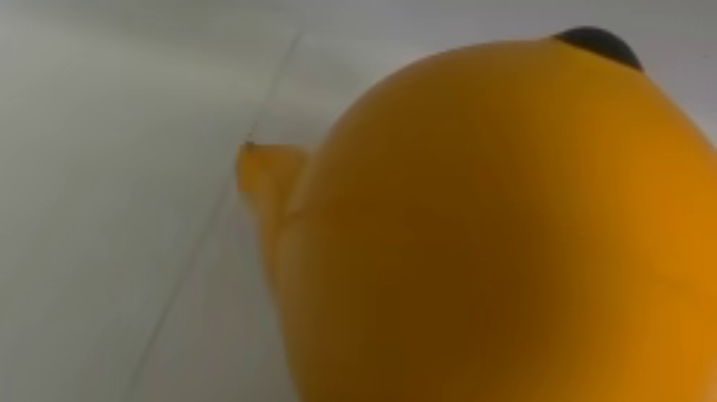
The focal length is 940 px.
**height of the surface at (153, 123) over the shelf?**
Measured up from the shelf, the surface at (153, 123) is at 0 inches.

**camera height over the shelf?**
The lens's height over the shelf is 8 inches.

